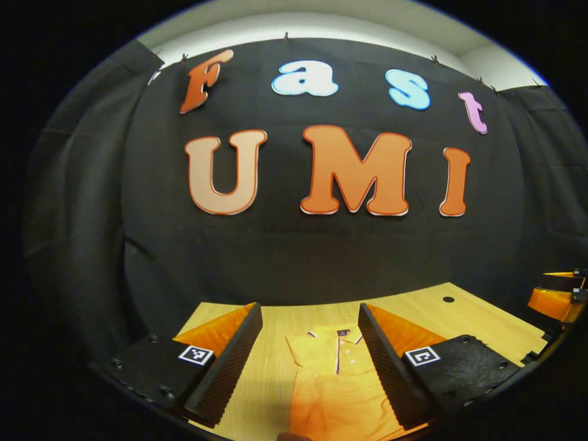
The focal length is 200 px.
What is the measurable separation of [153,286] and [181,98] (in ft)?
2.92

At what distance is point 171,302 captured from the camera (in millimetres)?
668

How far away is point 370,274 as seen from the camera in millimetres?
691

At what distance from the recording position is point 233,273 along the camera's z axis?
689 millimetres

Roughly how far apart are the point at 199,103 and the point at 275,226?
0.62 m

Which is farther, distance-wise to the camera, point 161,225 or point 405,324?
point 161,225

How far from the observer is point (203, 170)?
2.026ft

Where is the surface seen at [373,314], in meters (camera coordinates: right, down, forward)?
(0.053, 0.073, 0.112)

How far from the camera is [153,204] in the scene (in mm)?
626

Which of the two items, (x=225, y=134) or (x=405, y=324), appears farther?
(x=225, y=134)

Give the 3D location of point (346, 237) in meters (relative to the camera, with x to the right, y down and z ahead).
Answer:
(0.181, 0.066, 0.661)

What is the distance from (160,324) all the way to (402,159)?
4.151 ft

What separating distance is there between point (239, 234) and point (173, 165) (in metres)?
0.40

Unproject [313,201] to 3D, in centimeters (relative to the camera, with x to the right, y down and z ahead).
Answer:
(6.4, -6.9, 62.6)

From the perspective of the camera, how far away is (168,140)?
59.7 centimetres

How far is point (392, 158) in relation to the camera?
0.59 metres

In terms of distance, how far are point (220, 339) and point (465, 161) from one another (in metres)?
0.94

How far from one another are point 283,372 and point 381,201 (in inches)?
26.84

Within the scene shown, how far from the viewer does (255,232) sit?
0.66 m

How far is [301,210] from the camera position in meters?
0.64
